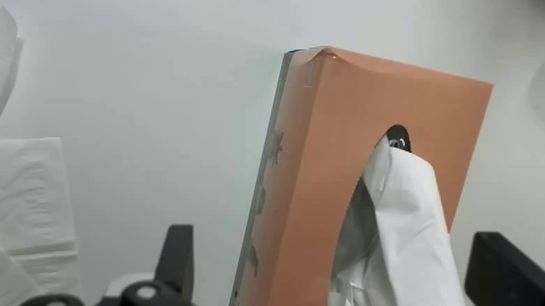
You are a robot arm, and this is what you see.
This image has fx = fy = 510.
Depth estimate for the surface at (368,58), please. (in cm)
32.6 centimeters.

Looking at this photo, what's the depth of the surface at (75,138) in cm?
41.5 centimeters.

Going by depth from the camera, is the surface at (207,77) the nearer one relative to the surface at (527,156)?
Yep.

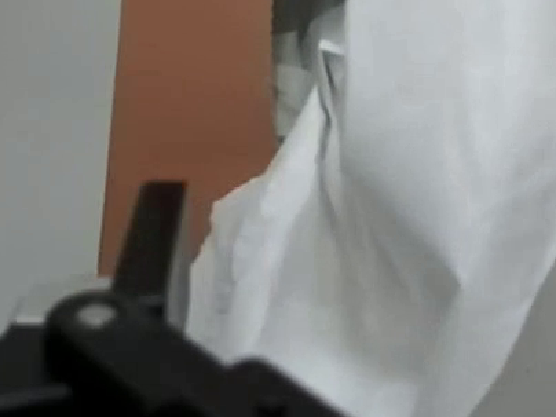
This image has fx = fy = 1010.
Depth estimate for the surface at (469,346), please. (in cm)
16.9 centimeters.

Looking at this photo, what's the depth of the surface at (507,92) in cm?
16.7 centimeters.

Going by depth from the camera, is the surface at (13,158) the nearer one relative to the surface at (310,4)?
Nope.

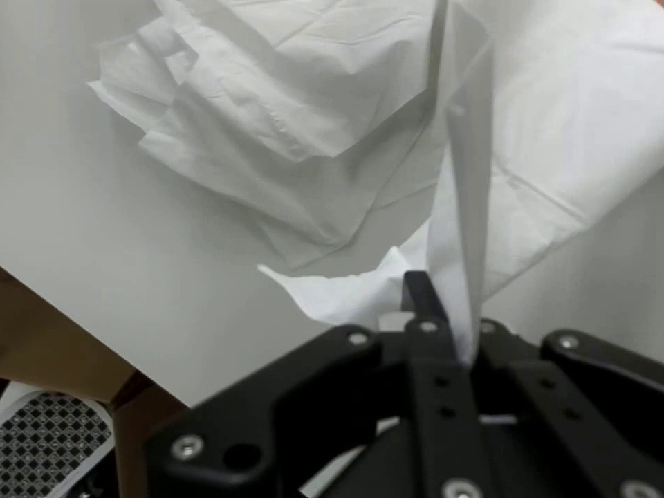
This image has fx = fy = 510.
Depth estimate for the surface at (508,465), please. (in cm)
8.5 centimeters.

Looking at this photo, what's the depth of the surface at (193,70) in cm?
42.5 centimeters.

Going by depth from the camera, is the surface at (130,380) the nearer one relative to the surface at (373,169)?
Nope.

